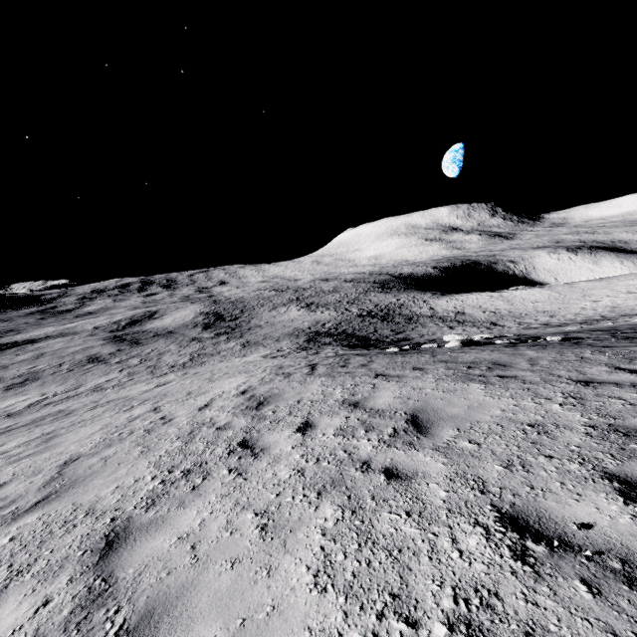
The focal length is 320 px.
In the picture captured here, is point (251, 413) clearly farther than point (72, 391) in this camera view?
No

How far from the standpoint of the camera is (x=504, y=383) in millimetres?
5875

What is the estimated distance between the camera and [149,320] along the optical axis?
6994 cm

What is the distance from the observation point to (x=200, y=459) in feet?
17.0

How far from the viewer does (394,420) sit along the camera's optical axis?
5.01m

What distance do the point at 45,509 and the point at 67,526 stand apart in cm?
101

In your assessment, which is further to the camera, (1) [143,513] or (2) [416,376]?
(2) [416,376]

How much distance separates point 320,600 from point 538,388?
191 inches

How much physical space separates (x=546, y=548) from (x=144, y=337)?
183ft

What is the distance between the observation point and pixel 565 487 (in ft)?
9.20

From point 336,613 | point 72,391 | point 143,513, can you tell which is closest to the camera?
point 336,613

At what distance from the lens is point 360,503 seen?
3.15 m

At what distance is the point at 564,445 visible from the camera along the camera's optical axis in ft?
11.4

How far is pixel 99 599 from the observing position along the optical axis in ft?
8.70

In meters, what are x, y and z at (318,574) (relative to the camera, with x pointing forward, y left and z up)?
(2.41, 0.00, -1.94)

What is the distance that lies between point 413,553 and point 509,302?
49.7 meters

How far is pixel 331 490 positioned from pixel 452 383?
153 inches

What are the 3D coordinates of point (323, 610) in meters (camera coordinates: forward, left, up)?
(2.11, -0.04, -1.94)

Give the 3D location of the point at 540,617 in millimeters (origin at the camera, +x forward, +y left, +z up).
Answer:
(1783, -1245, -1675)

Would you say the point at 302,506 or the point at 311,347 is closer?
the point at 302,506

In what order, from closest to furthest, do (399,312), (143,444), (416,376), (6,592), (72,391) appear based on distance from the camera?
(6,592)
(143,444)
(416,376)
(72,391)
(399,312)

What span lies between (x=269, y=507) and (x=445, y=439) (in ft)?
7.55

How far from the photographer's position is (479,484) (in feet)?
10.0
